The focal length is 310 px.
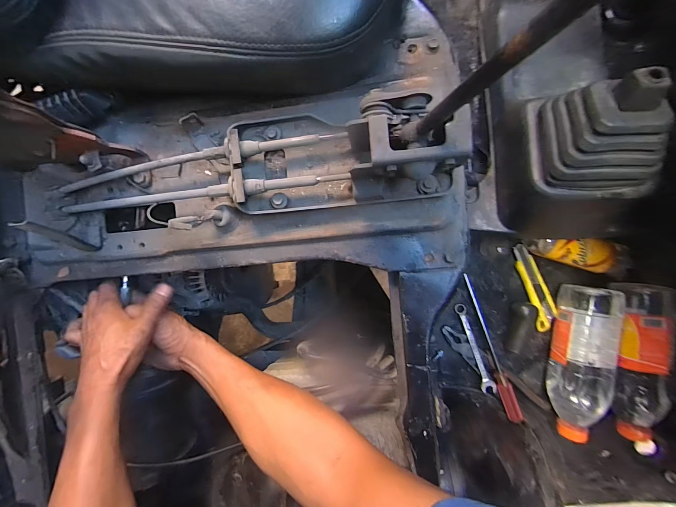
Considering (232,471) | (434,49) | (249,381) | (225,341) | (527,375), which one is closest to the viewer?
(434,49)

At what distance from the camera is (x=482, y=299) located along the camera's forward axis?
55.2cm

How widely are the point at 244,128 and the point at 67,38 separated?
18.1cm

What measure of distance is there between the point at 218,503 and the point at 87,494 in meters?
0.267

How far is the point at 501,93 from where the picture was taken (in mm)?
443

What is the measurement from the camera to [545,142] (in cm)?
34.7

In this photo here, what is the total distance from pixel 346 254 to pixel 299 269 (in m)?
0.361

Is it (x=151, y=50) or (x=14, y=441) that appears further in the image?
(x=14, y=441)

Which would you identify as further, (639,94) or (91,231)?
(91,231)

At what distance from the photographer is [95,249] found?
0.380 meters

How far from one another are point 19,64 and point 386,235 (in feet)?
1.383

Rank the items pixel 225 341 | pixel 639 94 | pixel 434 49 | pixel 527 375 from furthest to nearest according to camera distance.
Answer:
1. pixel 225 341
2. pixel 527 375
3. pixel 434 49
4. pixel 639 94

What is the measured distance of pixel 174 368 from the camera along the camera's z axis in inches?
16.34

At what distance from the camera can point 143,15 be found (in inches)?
11.28

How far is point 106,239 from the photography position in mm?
382

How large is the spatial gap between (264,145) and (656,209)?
56.3 cm

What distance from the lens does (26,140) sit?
0.301 meters

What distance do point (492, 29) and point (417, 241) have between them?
0.386 metres

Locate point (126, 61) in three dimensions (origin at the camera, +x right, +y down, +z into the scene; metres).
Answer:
(-0.211, -0.192, 0.311)

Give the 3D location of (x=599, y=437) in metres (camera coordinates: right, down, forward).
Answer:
(0.462, 0.324, 0.547)

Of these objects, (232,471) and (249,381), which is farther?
(232,471)

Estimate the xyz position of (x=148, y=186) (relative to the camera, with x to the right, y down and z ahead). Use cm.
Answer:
(-22.8, -8.1, 37.3)

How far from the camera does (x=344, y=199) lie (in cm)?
34.2
